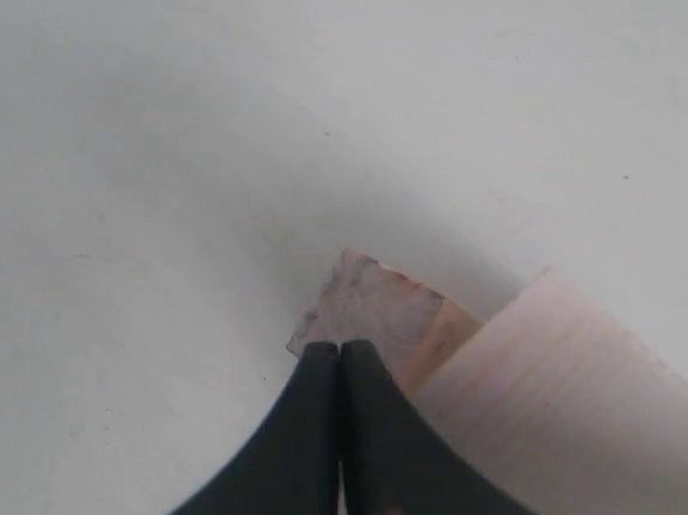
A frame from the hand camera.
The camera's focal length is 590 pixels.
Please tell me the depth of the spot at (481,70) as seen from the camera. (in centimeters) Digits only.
23.5
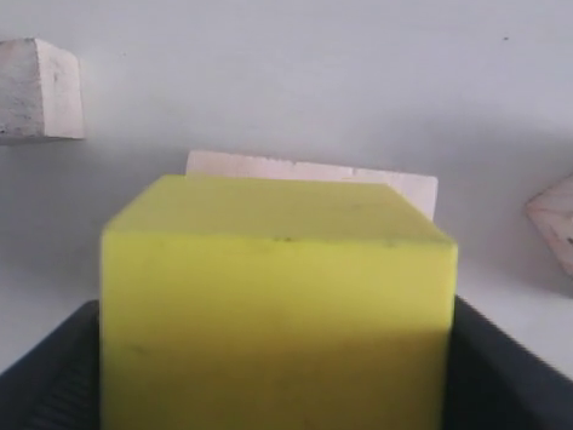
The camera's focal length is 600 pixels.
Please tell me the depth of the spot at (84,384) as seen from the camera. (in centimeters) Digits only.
9.3
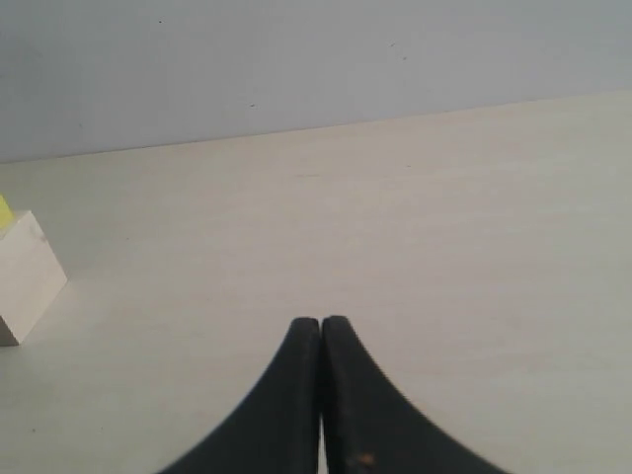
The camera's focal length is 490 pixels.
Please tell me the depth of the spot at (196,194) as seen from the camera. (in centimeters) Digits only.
58.5
